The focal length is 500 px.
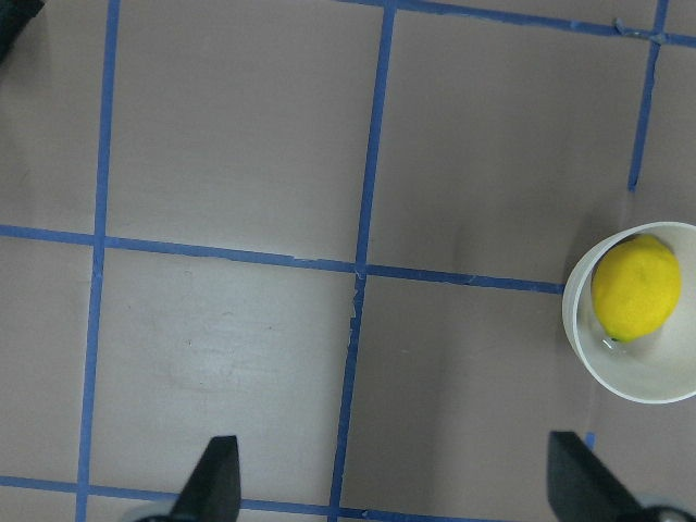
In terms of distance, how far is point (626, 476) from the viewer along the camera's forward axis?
0.50 m

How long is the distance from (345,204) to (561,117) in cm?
21.2

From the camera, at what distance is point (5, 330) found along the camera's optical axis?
0.46 m

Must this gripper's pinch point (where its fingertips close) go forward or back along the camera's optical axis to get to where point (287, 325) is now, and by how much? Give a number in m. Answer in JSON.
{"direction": "forward", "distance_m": 0.310}

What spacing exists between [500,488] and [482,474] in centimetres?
2.4

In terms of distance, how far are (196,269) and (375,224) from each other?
17.0cm

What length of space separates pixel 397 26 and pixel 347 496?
1.446 ft

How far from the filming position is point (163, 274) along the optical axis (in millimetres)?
462

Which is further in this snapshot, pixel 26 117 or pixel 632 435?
pixel 632 435

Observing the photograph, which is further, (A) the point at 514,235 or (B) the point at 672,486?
(B) the point at 672,486

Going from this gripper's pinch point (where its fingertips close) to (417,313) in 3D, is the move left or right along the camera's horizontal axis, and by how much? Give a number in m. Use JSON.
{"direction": "right", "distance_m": 0.050}

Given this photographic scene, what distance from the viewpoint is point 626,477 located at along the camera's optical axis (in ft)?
1.63

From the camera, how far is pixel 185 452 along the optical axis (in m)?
0.48

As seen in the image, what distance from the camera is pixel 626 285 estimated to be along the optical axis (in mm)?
417

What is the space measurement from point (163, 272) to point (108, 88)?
16.9cm

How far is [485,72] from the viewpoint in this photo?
0.45 metres

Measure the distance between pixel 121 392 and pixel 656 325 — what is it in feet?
1.58

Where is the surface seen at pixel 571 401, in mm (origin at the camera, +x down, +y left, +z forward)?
(134, -213, 488)

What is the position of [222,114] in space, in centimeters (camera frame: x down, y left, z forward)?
(-13.2, 11.5, 45.0)

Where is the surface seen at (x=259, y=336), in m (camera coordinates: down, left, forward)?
(0.069, 0.085, 0.471)

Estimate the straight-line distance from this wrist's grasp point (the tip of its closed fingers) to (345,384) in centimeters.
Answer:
32.4

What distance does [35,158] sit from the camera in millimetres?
449

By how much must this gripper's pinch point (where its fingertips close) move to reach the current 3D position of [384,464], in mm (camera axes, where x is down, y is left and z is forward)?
(138, -20, 327)

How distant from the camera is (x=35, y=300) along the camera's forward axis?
0.46 m
